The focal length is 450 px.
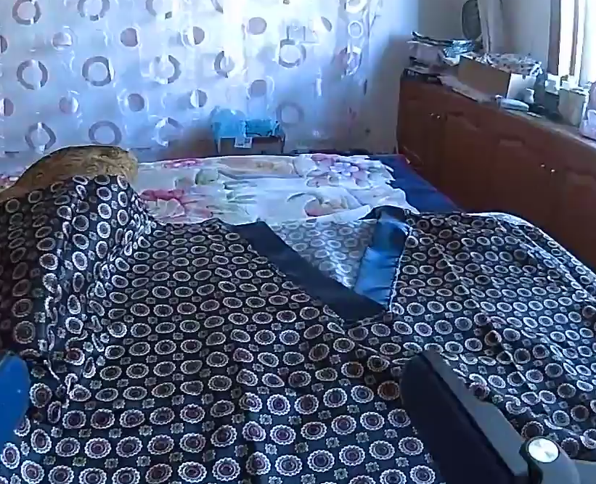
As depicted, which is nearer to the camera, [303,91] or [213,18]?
[213,18]

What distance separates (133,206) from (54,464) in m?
0.257

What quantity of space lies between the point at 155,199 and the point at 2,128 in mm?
1214

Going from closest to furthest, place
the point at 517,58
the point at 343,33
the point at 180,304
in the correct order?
1. the point at 180,304
2. the point at 517,58
3. the point at 343,33

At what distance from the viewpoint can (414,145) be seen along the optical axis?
2213 mm

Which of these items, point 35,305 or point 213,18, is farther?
point 213,18

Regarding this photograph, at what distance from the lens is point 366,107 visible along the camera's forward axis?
223.0 centimetres

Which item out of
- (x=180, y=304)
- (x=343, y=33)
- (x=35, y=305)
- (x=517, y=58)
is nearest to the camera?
(x=35, y=305)

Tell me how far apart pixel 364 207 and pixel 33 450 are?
1.073 meters

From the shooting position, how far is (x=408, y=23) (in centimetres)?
208.9

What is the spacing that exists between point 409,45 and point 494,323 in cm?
212.7

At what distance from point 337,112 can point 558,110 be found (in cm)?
109.9

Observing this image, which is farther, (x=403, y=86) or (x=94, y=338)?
(x=403, y=86)

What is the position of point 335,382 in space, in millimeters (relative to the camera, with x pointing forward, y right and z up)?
(277, 26, -89)

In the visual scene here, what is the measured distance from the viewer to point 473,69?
175.5 centimetres

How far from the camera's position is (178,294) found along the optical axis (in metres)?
0.345

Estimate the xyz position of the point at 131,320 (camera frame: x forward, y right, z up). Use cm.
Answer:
(30.9, -12.1, -5.9)

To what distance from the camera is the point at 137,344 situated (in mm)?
291

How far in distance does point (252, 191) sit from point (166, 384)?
1025 mm

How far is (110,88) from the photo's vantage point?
1814mm

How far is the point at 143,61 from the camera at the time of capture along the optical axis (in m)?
1.811

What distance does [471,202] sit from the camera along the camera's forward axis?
1841mm

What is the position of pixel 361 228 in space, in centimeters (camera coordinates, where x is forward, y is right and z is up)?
(47.6, 6.8, 1.4)
